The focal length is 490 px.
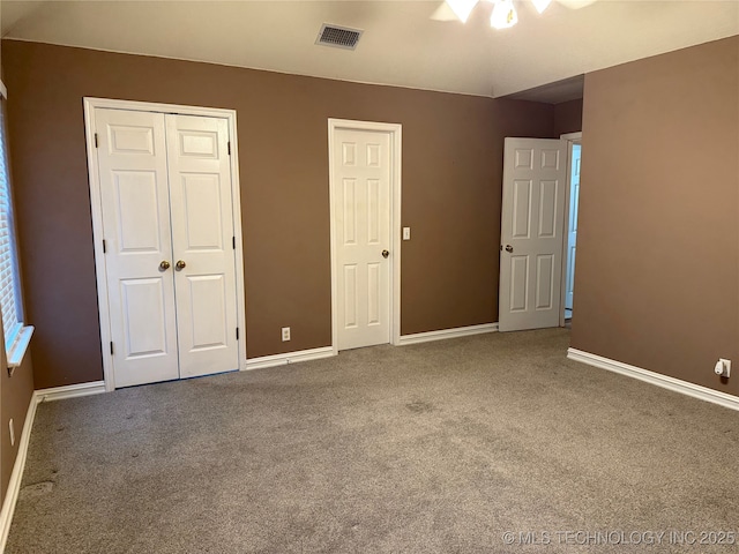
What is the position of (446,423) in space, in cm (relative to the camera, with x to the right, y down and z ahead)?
(48, 91, 301)

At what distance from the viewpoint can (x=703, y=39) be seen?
123 inches

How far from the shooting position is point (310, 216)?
4.08 meters

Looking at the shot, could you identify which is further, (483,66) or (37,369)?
(483,66)

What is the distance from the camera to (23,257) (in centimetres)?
317

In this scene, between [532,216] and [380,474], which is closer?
[380,474]

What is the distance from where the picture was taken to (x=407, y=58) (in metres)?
3.93

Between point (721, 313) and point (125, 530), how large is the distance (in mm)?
3648

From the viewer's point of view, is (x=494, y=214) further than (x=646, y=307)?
Yes

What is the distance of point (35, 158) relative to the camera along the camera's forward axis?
3.15 m

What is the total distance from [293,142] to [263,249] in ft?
2.97

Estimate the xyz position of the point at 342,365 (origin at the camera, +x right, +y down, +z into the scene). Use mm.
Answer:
(-230, 750, 4117)

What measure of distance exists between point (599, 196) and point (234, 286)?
3.02 m

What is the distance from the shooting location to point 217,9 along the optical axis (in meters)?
3.09

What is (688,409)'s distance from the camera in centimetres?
317

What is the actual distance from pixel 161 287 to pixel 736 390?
403 centimetres

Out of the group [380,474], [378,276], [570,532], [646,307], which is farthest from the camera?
[378,276]

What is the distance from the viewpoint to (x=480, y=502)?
7.24 ft

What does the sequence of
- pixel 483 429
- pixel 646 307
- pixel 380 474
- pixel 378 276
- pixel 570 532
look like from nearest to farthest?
pixel 570 532 < pixel 380 474 < pixel 483 429 < pixel 646 307 < pixel 378 276

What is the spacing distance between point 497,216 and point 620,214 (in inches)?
55.7

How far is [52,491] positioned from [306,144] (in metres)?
2.87

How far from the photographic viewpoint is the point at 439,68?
4152mm

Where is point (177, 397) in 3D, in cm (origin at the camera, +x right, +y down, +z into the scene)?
(-136, 85, 342)
